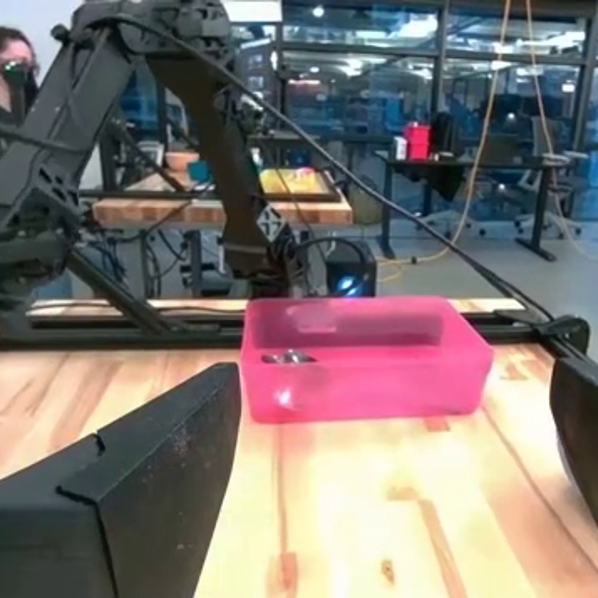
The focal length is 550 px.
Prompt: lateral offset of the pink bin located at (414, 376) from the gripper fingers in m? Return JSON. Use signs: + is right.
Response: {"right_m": 0.044}

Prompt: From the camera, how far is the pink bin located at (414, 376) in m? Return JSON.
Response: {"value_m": 0.538}

